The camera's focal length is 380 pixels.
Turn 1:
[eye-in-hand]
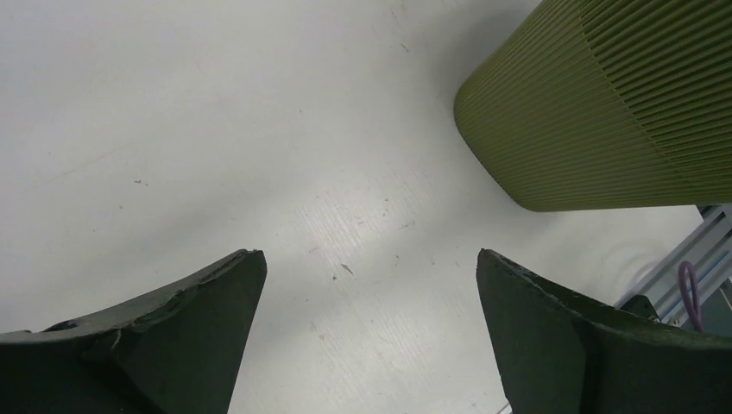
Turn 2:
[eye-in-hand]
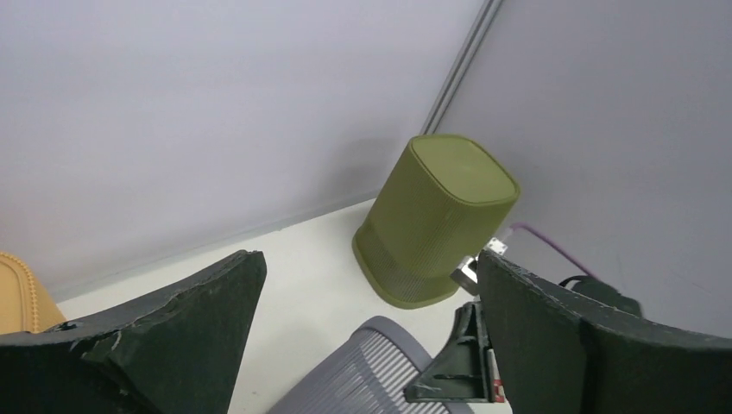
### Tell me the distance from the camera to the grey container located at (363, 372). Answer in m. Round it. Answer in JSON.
{"result_m": 0.44}

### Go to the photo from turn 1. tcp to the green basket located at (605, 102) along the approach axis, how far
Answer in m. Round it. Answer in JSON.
{"result_m": 0.16}

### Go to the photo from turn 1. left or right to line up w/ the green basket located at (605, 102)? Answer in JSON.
{"result": "right"}

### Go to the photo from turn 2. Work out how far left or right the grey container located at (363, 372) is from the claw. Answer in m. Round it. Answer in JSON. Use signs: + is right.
{"right_m": -0.01}

